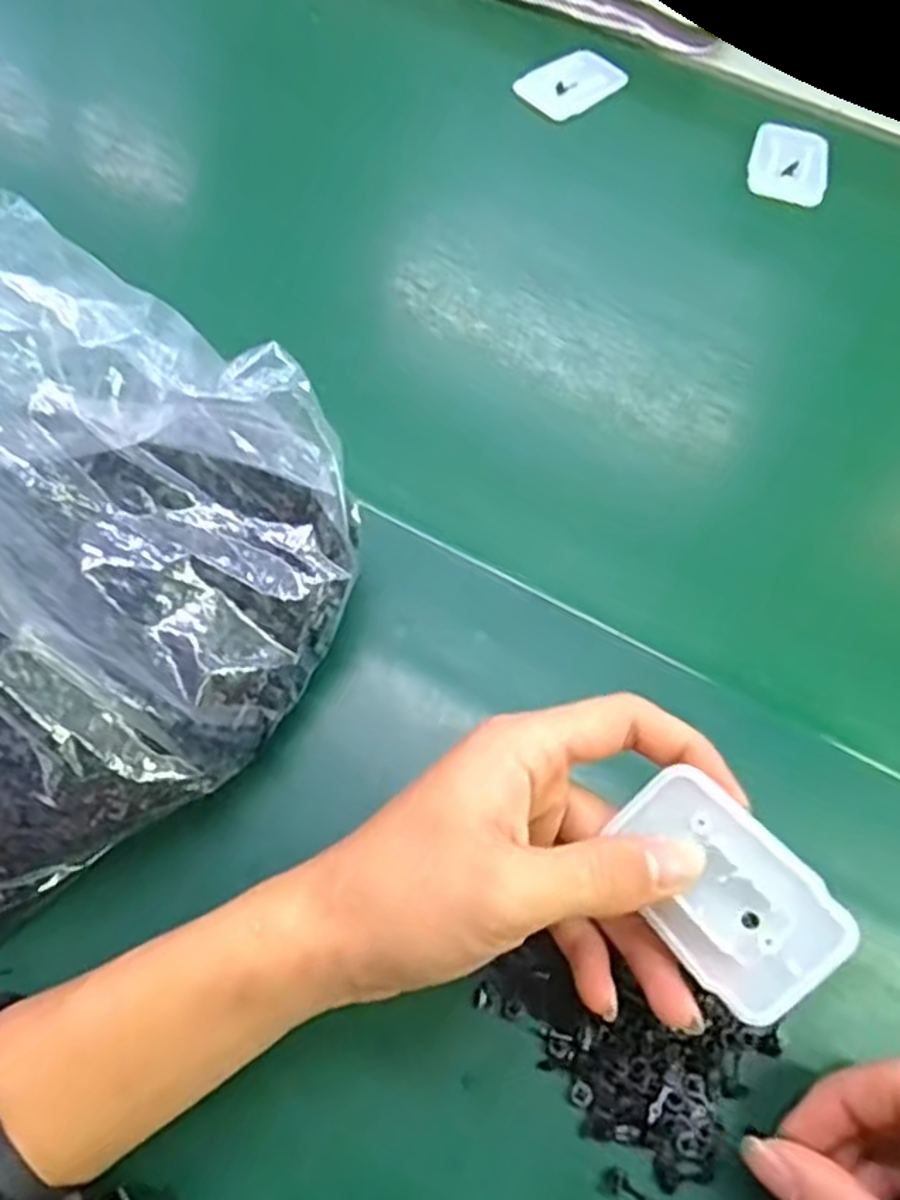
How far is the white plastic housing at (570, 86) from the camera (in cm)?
53.6
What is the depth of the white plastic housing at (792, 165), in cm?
51.2
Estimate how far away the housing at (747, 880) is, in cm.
25.4
